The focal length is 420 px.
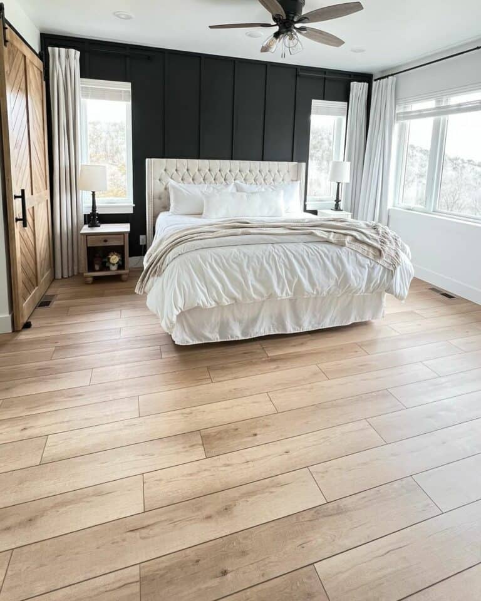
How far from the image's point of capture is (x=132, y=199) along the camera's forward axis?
5289 millimetres

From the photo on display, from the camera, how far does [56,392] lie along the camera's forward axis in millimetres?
2572

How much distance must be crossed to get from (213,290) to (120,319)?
1197mm

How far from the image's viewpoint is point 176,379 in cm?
280

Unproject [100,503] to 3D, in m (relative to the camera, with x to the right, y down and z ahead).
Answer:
(-0.58, 0.84, 1.76)

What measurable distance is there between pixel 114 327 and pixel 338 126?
4449 mm

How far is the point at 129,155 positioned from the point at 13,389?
11.4 ft

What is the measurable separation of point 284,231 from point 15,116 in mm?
2346

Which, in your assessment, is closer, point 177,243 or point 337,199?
point 177,243

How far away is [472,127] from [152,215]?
3769 mm

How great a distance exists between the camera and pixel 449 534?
5.41 feet

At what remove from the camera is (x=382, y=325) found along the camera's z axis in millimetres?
3816

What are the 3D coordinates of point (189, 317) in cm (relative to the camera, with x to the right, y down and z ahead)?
(-38, 12, 311)

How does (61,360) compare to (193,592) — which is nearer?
(193,592)

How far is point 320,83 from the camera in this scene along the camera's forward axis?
227 inches

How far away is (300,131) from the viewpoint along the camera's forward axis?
580 cm

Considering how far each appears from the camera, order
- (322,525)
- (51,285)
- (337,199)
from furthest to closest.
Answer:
(337,199) → (51,285) → (322,525)

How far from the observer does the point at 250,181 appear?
5.61 meters

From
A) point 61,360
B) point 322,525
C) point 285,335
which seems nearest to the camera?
point 322,525

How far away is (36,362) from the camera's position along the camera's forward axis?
295 cm

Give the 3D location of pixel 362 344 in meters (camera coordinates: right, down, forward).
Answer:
(0.99, 0.36, 3.41)

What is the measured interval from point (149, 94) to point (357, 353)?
12.8ft

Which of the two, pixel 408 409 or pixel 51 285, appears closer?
pixel 408 409
